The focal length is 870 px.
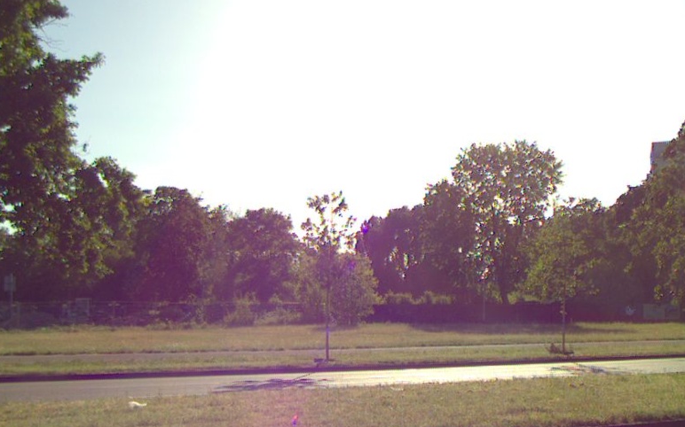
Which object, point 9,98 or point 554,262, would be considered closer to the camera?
point 9,98

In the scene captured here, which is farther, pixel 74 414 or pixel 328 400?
pixel 328 400

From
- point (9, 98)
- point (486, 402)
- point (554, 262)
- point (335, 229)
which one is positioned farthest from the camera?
point (554, 262)

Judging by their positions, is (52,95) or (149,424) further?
(52,95)

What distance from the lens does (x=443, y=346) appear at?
30.1 metres

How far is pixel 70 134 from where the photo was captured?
1932 cm

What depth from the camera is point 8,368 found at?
19.4 metres

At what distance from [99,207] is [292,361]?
6.25 m

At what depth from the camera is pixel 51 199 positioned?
21673 millimetres

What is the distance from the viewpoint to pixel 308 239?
25.5m

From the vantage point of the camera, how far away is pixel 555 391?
1105cm

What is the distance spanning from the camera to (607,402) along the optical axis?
1003 cm

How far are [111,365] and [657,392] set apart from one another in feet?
45.2

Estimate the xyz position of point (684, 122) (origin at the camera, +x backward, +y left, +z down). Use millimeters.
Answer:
(-33723, -12978, -3255)

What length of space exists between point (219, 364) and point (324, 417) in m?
13.8

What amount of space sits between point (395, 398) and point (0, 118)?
53.1 ft

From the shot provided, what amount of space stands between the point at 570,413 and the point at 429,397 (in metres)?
1.71

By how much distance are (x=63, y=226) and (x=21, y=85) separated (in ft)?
12.7

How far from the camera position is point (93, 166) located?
21.0 meters

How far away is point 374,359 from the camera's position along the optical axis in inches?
959

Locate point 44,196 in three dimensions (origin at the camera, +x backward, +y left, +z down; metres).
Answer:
(-21.04, 7.15, -0.38)

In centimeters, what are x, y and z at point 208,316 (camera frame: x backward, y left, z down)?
(-6596, 1026, 758)

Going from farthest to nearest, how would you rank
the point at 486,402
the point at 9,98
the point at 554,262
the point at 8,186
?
the point at 554,262
the point at 8,186
the point at 9,98
the point at 486,402
